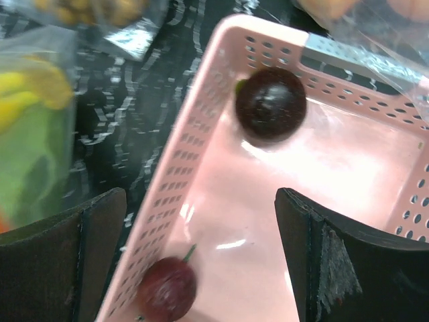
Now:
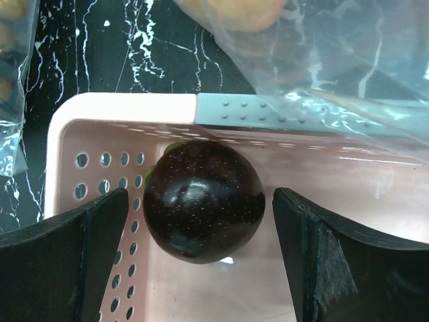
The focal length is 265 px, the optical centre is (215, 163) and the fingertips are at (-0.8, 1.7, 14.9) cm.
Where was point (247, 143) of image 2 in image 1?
[306, 81]
